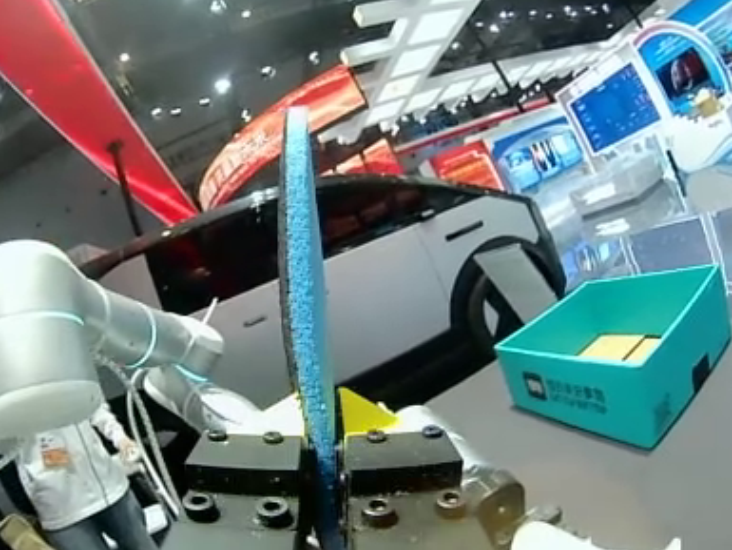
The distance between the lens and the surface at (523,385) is 2.3 ft.
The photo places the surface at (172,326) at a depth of 1.9 ft.
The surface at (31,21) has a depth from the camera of 9.5 ft.
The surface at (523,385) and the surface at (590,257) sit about 21.5 ft from each other.
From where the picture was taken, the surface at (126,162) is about 17.5 ft away.
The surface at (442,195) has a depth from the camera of 9.6 ft.
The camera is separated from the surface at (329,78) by 20.8 ft.
